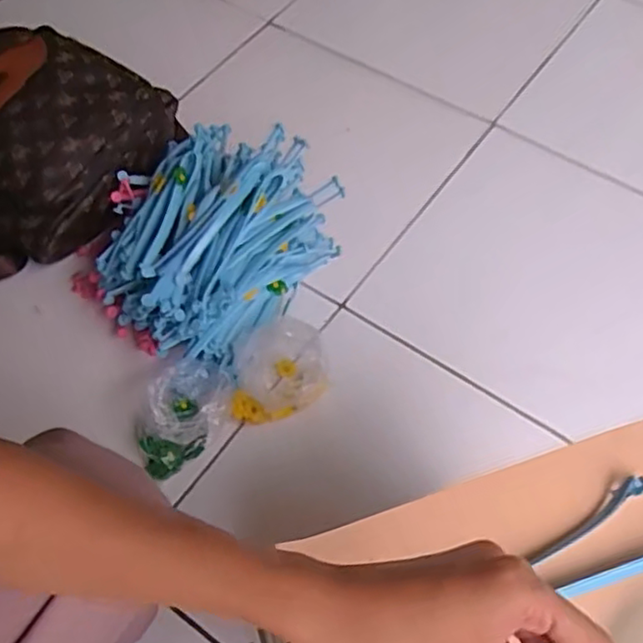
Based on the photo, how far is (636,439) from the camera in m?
0.474

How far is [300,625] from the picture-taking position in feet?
0.812

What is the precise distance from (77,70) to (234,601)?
26.70 inches

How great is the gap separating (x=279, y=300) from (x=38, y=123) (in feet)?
1.107

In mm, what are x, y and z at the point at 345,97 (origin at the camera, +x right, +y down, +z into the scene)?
(22, -313, 988)

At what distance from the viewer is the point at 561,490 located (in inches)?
17.81

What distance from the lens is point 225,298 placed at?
2.242 ft

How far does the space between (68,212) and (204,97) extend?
0.402m

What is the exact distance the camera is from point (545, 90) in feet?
3.967

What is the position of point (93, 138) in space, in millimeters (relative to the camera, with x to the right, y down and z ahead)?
(-262, -204, 729)

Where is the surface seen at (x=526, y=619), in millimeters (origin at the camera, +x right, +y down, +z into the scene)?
(76, 116, 258)

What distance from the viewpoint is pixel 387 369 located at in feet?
2.624

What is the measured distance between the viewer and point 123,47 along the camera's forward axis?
112.3cm

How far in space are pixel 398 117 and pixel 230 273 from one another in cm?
41.8

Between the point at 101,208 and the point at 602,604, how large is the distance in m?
0.637

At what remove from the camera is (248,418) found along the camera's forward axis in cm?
70.2

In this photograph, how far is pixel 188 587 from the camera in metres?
0.259
